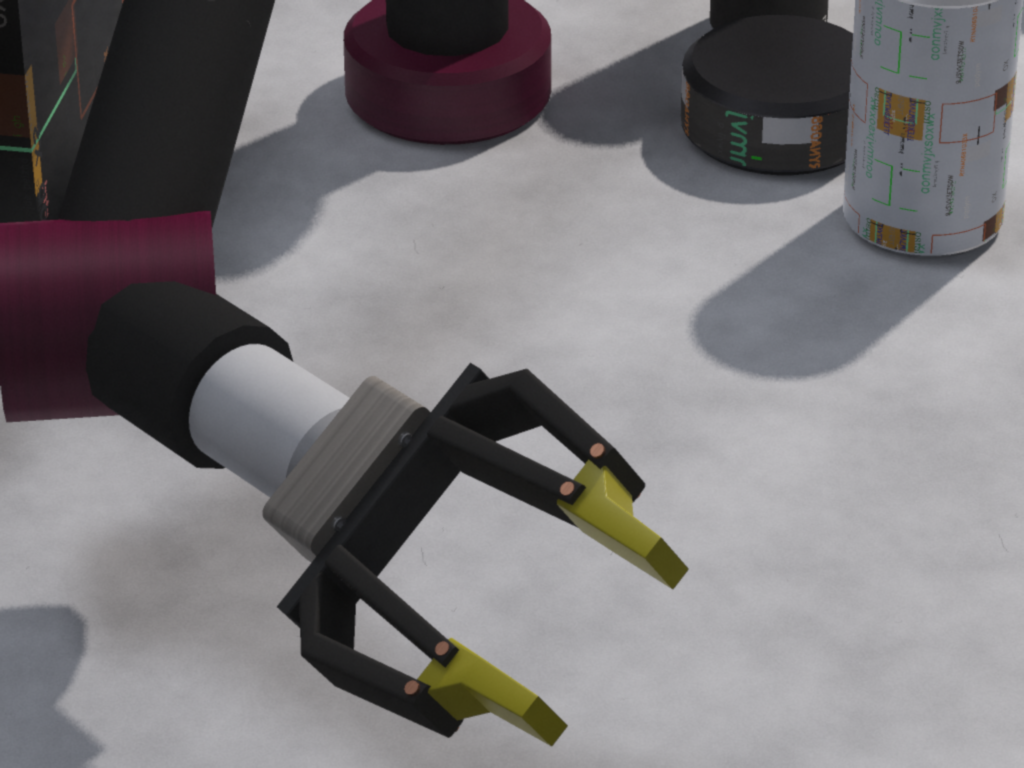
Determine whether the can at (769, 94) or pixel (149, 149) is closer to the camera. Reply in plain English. Pixel (149, 149) is closer to the camera.
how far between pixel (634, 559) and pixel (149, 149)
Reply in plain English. Just about 0.26 metres.
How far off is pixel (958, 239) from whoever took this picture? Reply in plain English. 1.43 metres from the camera.
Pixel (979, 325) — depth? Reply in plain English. Looks like 1.40 metres.
